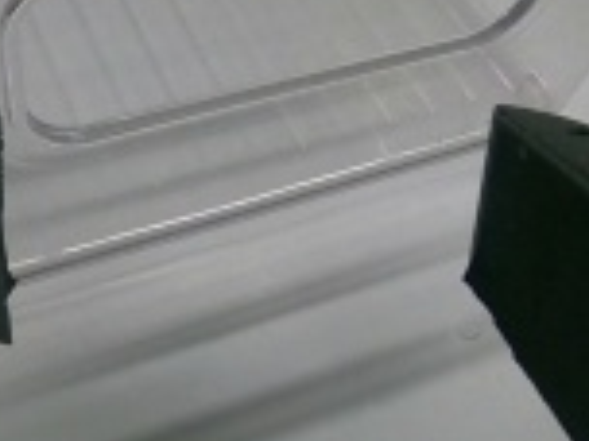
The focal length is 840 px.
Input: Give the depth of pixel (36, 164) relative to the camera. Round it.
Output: 16 cm
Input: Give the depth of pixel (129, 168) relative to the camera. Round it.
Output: 17 cm
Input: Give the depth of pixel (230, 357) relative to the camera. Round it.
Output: 15 cm
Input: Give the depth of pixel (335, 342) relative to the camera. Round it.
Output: 16 cm
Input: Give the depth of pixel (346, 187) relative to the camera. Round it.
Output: 17 cm
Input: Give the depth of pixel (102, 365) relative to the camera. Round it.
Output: 14 cm
